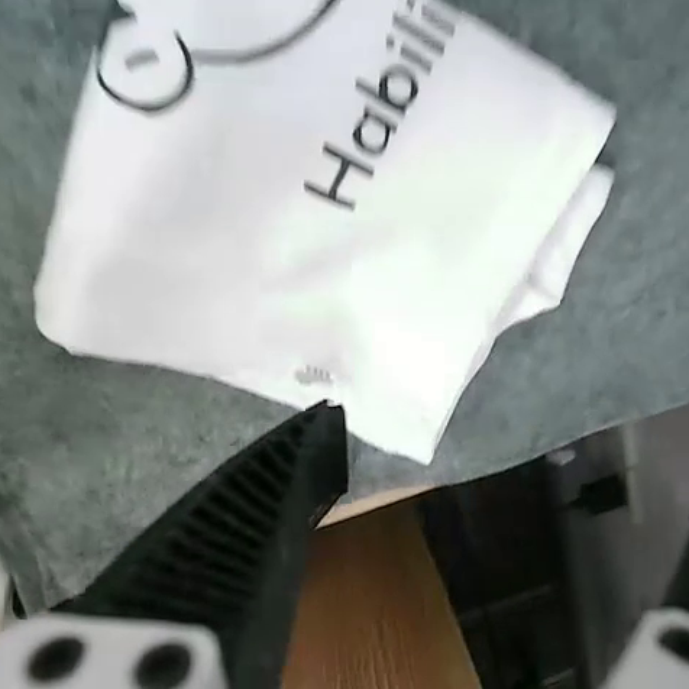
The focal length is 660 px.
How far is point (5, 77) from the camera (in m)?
0.210
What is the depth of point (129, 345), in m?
0.218
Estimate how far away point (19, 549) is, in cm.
26.9
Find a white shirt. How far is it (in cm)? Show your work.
Position in the image: (298, 212)
Endpoints: (75, 118), (569, 273)
Size in the image = √((569 − 75)² + (273 − 118)²) = 518 px
True size ≈ 17.7 cm
Distance = focal length × true size ÷ size in the image = 660 × 17.7 ÷ 518 = 22.6 cm
